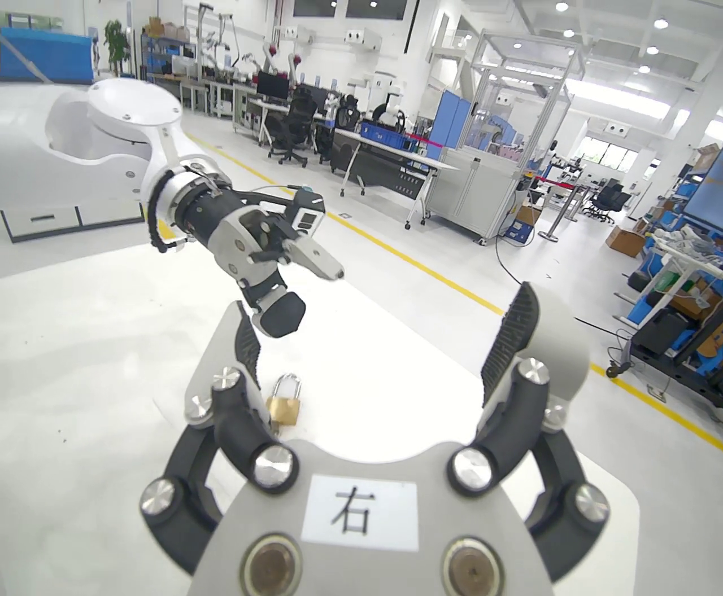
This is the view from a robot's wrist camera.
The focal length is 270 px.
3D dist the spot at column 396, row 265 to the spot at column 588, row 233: 5.32 metres
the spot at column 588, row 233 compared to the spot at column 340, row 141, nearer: The spot at column 340, row 141
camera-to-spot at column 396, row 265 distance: 2.41 metres
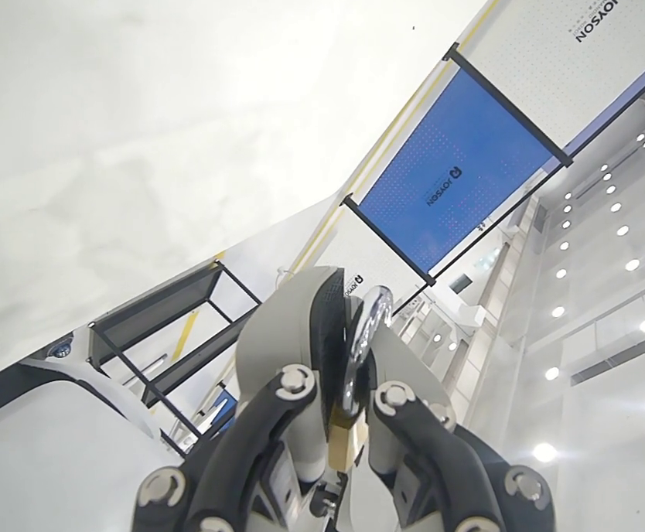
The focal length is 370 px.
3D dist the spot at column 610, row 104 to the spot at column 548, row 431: 8.80 metres
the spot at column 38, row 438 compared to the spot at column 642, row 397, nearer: The spot at column 38, row 438
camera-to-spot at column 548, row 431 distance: 8.32 metres
